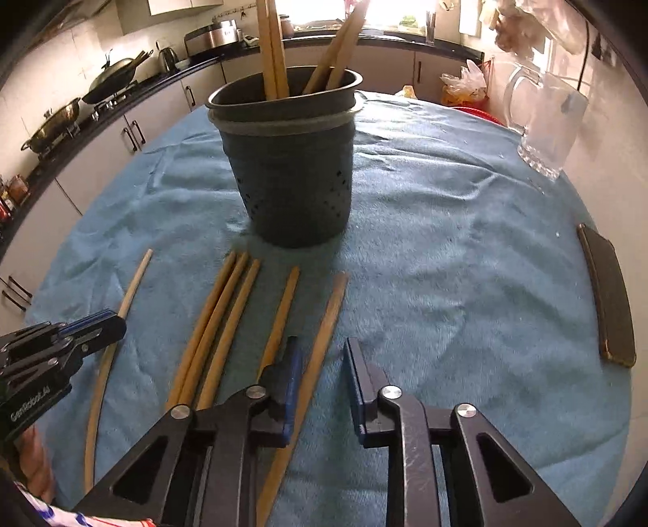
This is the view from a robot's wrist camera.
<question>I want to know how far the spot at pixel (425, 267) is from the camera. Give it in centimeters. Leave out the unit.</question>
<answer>15.2</answer>
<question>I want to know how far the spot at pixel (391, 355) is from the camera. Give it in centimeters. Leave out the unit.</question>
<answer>12.5</answer>
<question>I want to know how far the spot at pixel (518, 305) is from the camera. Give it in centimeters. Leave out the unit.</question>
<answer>13.1</answer>
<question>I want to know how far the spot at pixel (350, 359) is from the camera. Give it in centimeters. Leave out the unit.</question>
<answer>9.9</answer>
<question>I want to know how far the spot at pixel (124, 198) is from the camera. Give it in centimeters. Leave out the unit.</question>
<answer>23.0</answer>
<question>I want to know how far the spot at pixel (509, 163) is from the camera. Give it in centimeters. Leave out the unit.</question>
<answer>22.3</answer>
